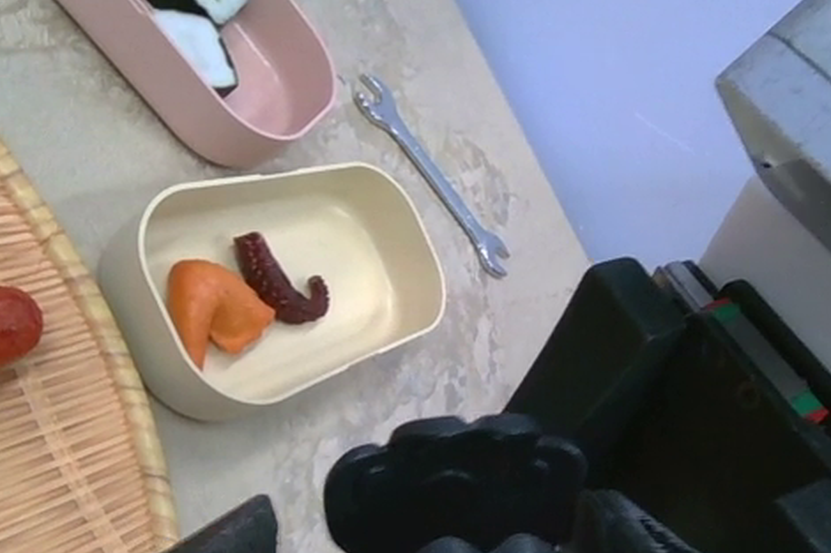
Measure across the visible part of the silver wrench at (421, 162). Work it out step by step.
Physical span ≈ 17.6 cm
Opposite edges: (360, 81), (506, 274)
Span in the image = √((506 − 360)² + (274 − 81)²) = 242 px
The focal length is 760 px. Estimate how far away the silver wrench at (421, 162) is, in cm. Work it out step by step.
Depth = focal length × physical span ÷ span in the image = 760 × 17.6 ÷ 242 = 55.3 cm
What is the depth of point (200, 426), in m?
0.349
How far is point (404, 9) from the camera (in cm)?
58.5
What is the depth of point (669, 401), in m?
0.156
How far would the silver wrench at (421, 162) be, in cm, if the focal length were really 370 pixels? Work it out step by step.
Depth = focal length × physical span ÷ span in the image = 370 × 17.6 ÷ 242 = 26.9 cm
